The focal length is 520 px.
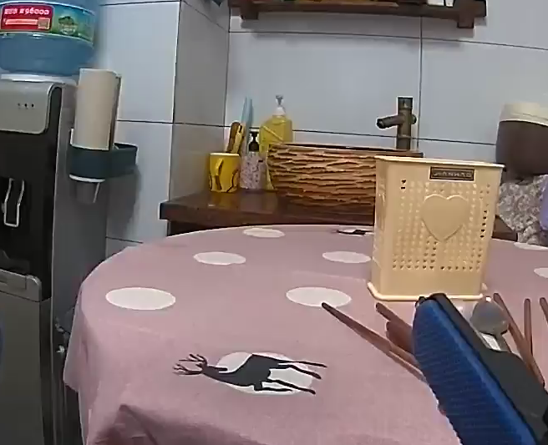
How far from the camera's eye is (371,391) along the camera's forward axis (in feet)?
1.128

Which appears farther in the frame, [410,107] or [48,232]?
[410,107]

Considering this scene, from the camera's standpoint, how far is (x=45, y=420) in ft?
3.404

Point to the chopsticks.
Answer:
(373, 331)

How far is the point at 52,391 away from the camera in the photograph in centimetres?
105.5

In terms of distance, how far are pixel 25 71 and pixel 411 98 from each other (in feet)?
3.445

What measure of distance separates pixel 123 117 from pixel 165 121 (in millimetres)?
115

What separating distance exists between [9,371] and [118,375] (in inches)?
34.18

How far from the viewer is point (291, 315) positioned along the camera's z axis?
496 mm

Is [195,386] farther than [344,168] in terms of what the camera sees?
No

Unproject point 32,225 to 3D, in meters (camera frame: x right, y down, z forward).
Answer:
(-0.496, 0.014, 0.979)

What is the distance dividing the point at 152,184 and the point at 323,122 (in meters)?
0.566

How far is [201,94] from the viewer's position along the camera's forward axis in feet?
4.337

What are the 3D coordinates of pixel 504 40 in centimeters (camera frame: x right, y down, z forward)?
(70.3, -51.1, 134.9)

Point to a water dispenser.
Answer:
(14, 230)

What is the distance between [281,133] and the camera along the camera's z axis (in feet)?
4.778

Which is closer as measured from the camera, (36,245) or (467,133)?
(36,245)

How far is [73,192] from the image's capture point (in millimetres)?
1050

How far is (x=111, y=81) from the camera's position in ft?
3.191
